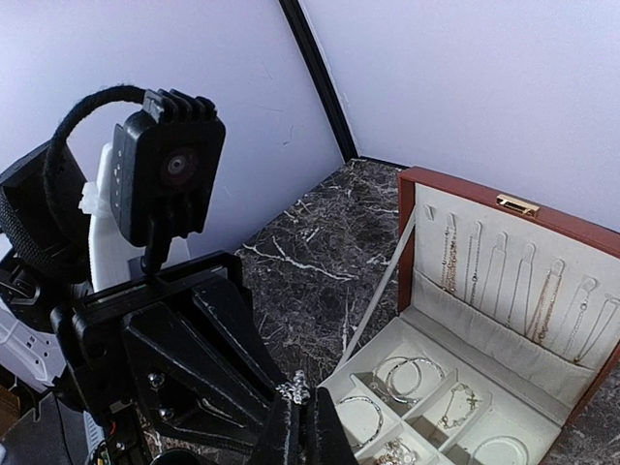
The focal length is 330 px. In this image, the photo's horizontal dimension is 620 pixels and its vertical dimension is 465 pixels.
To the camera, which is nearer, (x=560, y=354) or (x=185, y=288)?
(x=185, y=288)

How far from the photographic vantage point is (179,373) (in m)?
0.105

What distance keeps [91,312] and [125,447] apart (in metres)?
0.458

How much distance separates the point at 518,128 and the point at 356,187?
36.2 centimetres

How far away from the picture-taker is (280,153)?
2.474ft

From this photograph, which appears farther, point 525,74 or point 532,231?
point 525,74

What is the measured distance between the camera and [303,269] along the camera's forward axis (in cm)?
57.4

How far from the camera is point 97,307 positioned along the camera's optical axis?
11.3cm

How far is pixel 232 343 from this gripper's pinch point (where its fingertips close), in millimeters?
37

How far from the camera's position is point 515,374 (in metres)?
0.250

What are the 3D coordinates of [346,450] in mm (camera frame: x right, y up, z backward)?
(10, -47, -61)

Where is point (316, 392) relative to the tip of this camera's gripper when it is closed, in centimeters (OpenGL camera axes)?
(0.4, 0.7, 0.8)

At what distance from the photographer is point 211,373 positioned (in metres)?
0.104

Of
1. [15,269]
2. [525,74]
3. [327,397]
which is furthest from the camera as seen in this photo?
[525,74]

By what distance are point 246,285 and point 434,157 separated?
452mm

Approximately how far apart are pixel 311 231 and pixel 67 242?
520 millimetres

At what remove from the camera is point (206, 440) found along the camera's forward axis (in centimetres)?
11.4

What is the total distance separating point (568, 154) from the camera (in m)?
0.381

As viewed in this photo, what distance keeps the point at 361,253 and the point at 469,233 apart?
11.61 inches

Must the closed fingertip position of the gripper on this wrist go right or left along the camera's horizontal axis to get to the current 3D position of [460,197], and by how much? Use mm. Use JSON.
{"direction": "right", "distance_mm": 127}

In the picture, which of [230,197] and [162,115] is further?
[230,197]

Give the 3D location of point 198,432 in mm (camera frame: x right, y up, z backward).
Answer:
(-42, -81, -115)

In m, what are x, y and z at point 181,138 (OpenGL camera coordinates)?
(-0.038, 0.030, -0.098)

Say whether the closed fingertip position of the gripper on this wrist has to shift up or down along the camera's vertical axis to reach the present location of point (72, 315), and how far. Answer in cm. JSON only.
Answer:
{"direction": "up", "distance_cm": 1.9}

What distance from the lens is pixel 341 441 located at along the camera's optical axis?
0.064 m

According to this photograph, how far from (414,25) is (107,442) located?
0.864 m

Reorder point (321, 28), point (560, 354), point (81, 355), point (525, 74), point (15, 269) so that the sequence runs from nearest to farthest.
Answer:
point (81, 355) → point (15, 269) → point (560, 354) → point (525, 74) → point (321, 28)
